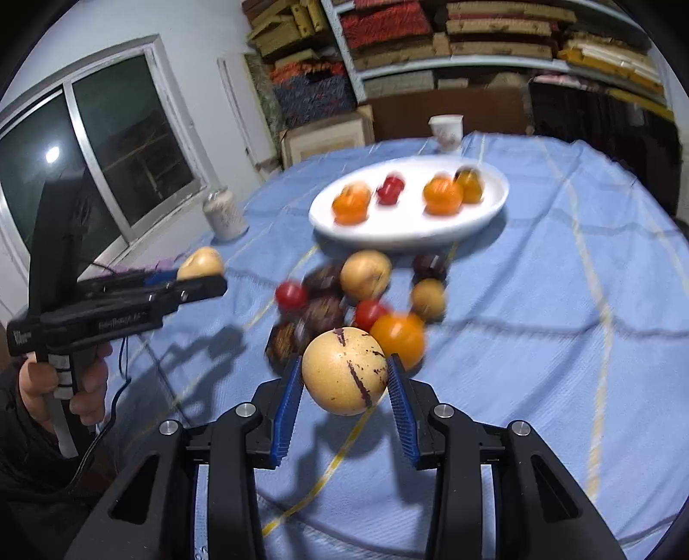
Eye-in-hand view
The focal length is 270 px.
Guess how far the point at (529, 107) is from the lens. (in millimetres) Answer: 803 millimetres
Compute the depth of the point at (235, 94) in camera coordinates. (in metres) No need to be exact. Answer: 1.19 metres
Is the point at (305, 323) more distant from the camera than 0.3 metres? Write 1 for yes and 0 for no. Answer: 0
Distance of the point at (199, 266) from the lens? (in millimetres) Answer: 179 millimetres
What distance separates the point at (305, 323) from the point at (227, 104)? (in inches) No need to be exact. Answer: 66 inches
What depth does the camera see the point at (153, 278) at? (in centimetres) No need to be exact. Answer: 18 centimetres
